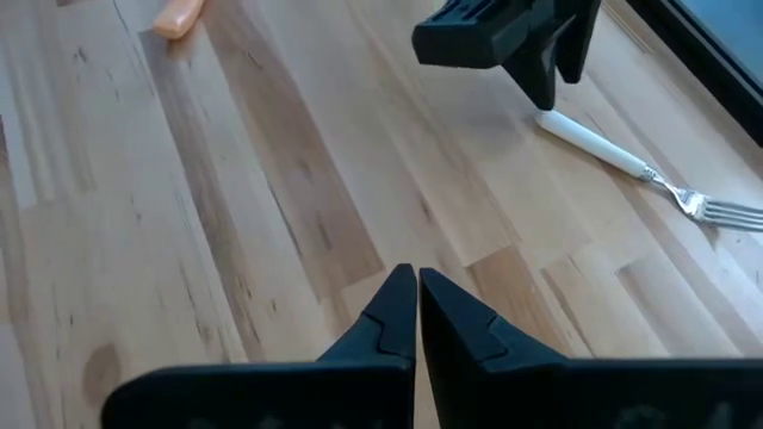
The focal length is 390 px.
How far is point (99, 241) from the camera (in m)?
0.214
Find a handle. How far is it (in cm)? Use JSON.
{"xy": [554, 123], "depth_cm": 28.1}
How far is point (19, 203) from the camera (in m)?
0.216
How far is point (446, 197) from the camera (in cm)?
25.3
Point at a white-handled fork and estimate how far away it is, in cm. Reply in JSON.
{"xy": [708, 210], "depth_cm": 27.4}
